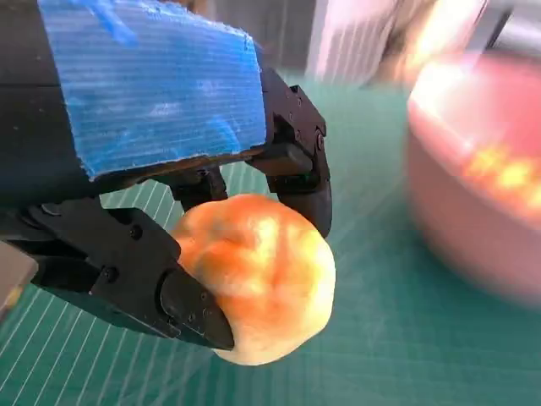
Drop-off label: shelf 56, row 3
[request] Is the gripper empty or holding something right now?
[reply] Holding something
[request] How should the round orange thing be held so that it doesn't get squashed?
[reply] With a light, gentle grip
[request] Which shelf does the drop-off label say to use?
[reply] The label says to use shelf 56.
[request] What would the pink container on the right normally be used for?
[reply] Holding or serving food
[request] Using depth, how far is the surface at <204, 382> from the surface at <510, 36>?
[reply] Roughly 40.4in.
